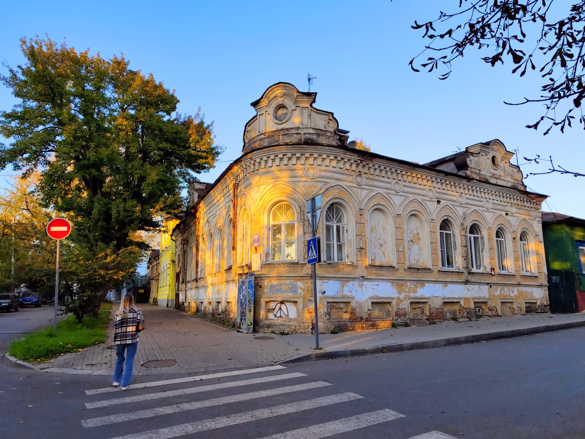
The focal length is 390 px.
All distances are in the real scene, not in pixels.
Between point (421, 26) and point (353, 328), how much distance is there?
11.8 metres

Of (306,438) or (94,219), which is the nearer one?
(306,438)

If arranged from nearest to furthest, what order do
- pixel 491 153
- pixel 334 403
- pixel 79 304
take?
pixel 334 403 < pixel 79 304 < pixel 491 153

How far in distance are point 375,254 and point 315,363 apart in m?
7.58

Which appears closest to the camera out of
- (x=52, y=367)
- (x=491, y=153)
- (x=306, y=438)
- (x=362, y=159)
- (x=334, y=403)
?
(x=306, y=438)

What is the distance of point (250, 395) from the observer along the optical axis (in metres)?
6.28

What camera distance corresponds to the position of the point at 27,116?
57.2ft

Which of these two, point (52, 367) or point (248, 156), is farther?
point (248, 156)

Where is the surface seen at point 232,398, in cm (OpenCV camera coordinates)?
(-94, 280, 608)

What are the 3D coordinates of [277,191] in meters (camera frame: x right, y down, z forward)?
(-0.56, -1.06, 14.85)

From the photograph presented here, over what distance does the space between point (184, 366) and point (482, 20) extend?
828 cm

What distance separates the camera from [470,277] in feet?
61.4

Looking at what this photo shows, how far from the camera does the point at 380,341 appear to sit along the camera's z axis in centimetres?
1167

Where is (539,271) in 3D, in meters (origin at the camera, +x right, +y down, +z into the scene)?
(13.87, 2.89, 22.17)

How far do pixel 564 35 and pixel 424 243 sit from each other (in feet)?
46.6

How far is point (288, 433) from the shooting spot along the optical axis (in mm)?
4609

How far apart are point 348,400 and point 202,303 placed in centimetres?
1753

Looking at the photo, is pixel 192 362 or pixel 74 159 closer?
pixel 192 362

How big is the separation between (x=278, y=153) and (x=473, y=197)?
1099cm

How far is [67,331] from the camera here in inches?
470

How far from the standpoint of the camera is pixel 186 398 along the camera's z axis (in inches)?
241

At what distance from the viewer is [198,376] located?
308 inches

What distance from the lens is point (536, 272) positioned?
22.0 meters
